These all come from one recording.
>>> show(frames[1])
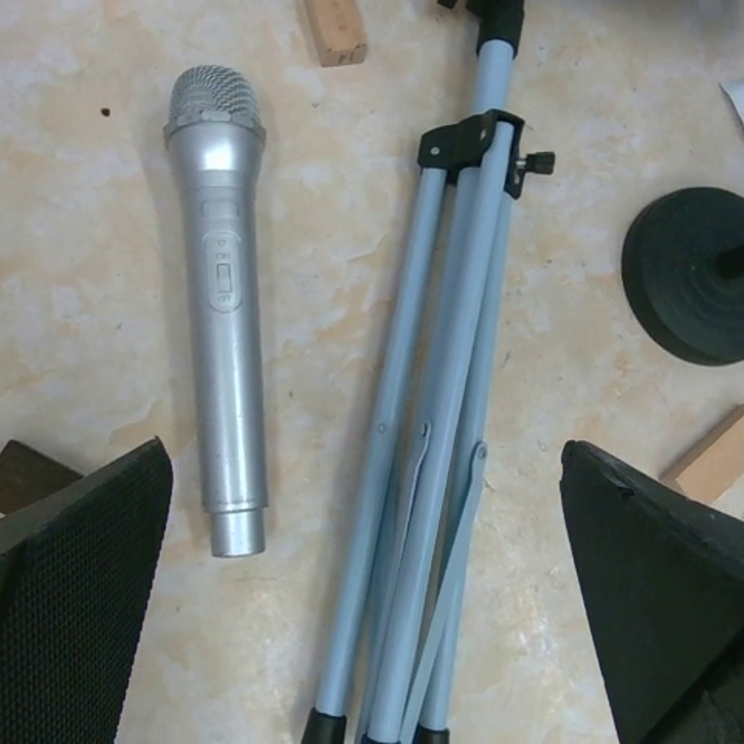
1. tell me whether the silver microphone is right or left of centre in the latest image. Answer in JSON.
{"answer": "left"}
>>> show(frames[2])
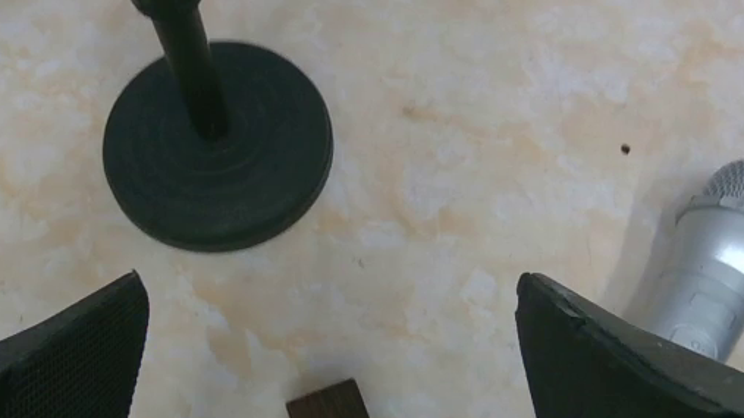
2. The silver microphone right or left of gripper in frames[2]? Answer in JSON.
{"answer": "right"}
